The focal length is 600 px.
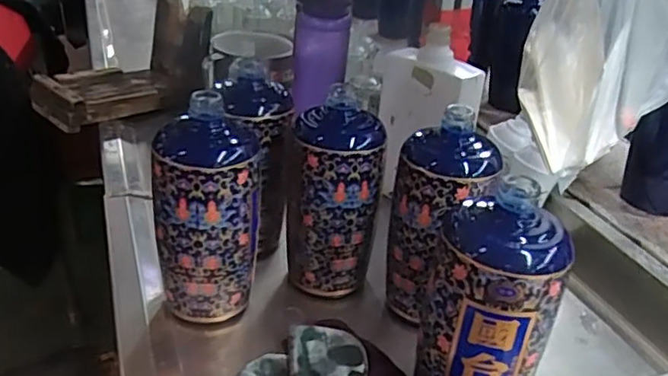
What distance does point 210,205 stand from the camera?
45.1 centimetres

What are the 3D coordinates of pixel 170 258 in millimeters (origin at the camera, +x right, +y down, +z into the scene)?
(-131, 56, 481)

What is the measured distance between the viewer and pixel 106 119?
823 mm

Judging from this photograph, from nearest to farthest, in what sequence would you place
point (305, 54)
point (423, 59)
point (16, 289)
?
point (423, 59)
point (305, 54)
point (16, 289)

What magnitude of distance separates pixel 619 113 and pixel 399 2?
0.784 meters

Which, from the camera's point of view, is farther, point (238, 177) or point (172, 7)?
point (172, 7)

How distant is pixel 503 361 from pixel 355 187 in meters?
0.184

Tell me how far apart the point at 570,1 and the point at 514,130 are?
0.816 ft

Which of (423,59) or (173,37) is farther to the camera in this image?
(173,37)

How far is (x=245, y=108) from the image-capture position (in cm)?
53.3

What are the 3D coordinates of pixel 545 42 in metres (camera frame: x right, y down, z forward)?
(0.168, -0.116, 0.479)

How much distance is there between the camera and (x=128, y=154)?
855mm

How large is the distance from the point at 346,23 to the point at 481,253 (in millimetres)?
501

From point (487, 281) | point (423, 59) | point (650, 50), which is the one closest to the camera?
point (487, 281)

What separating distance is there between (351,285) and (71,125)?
47.5cm

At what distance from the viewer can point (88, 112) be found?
2.657ft

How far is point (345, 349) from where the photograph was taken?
1.533ft

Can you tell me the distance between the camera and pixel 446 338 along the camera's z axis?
39.2cm

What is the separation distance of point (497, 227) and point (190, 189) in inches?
8.66

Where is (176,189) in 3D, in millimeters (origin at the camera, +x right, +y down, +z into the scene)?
(-117, 1, 449)

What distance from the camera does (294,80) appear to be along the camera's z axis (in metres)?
0.882

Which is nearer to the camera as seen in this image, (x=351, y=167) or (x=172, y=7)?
(x=351, y=167)

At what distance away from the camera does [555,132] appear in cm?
48.8
